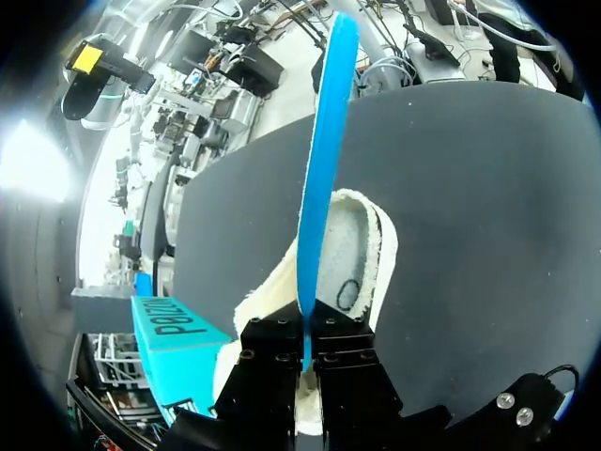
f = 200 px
The camera sees the insole at (324, 178) at a depth of 0.067 metres.
The distance between the lens and the spot at (216, 343) is 0.264 metres.
From the viewpoint, the spot at (186, 140) is farther than the spot at (277, 316) by approximately 2.344 metres.
Of the spot at (264, 97) and the spot at (193, 233), the one sitting further away is the spot at (264, 97).
The spot at (160, 118) lies at roughly 2.300 metres from the camera.
From the spot at (186, 140) to the insole at (324, 178) it is 3.323 metres.
The spot at (151, 225) lies at roughly 1.060 metres from the camera.
